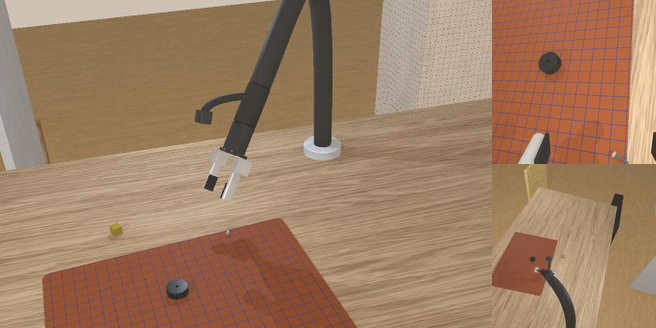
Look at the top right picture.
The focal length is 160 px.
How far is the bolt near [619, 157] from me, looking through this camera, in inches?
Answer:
The depth is 7.8 in.
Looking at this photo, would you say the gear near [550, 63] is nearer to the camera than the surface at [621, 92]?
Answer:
nope
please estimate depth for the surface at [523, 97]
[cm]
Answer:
About 29.3 cm from the camera.
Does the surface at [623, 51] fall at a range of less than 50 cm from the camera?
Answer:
yep
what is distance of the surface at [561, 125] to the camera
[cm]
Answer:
Roughly 24.9 cm from the viewpoint.
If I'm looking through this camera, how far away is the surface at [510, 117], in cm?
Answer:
Looks like 28.9 cm.
